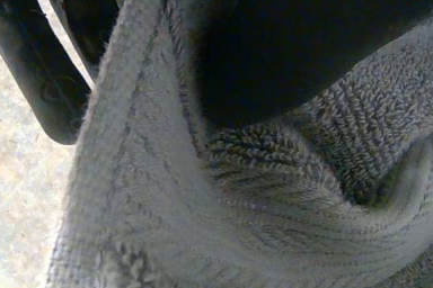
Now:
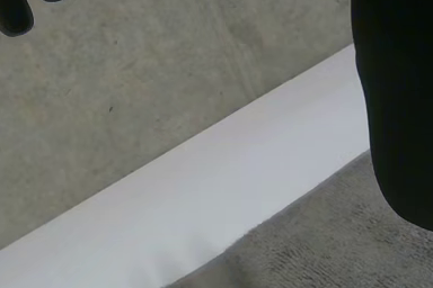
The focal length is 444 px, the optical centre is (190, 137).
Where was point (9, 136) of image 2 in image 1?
out of view
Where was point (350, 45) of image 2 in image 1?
hidden
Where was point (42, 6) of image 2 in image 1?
out of view
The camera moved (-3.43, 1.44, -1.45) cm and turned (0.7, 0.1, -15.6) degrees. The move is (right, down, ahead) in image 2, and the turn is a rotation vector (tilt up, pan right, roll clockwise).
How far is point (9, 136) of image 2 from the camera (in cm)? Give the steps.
In image 1: out of view, so can't triangulate
Estimated depth ≈ 62.2 cm
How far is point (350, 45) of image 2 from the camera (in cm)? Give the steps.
In image 1: hidden, so can't triangulate
Estimated depth ≈ 74.7 cm
